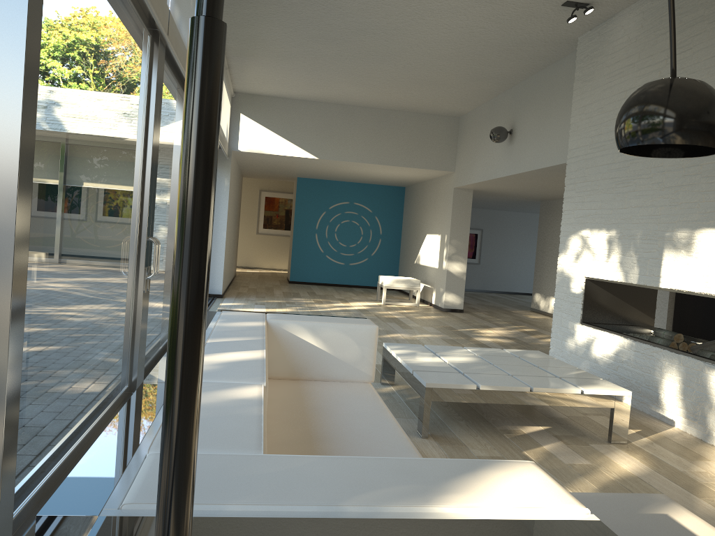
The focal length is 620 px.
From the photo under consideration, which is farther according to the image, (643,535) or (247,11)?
(247,11)

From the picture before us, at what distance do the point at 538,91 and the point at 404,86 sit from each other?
6.10 ft

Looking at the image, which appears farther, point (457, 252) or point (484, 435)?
point (457, 252)

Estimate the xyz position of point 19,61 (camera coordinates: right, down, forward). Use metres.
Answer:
(-0.87, -0.51, 1.59)

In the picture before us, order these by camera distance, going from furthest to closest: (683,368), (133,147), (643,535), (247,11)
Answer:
1. (247,11)
2. (683,368)
3. (133,147)
4. (643,535)

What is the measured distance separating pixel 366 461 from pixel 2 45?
54.1 inches

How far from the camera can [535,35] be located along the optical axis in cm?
573

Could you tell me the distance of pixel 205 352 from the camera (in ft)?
6.66

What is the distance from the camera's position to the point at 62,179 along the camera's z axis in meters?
2.07

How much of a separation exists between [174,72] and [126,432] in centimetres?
342

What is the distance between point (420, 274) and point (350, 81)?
174 inches

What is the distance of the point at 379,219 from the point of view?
13.0m

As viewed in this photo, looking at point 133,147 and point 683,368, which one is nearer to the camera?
point 133,147

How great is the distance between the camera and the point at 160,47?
3.43 m

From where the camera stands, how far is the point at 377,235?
13.0 m

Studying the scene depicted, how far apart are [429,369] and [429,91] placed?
5310 millimetres

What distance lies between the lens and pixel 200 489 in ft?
3.19

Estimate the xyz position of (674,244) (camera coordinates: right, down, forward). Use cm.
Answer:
(212, -10, 415)

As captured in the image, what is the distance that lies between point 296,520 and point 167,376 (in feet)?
1.90

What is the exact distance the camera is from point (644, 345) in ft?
14.4

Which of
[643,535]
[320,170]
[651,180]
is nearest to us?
[643,535]

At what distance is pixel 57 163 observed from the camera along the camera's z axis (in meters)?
2.02

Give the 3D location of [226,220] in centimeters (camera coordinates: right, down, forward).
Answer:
(-194, -59, 918)
